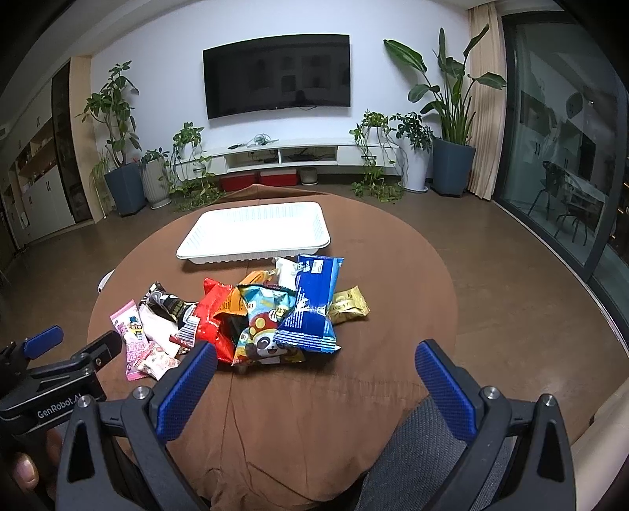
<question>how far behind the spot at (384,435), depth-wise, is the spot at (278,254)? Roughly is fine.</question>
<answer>~22 cm.</answer>
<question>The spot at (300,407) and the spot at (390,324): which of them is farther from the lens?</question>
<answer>The spot at (390,324).</answer>
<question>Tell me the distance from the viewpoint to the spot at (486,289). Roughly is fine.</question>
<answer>~112 cm.</answer>
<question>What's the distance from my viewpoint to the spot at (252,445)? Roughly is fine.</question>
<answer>~18 cm.</answer>
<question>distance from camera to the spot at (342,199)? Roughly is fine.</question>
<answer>~62 cm.</answer>
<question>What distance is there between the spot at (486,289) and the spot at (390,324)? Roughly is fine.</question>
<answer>~120 cm.</answer>
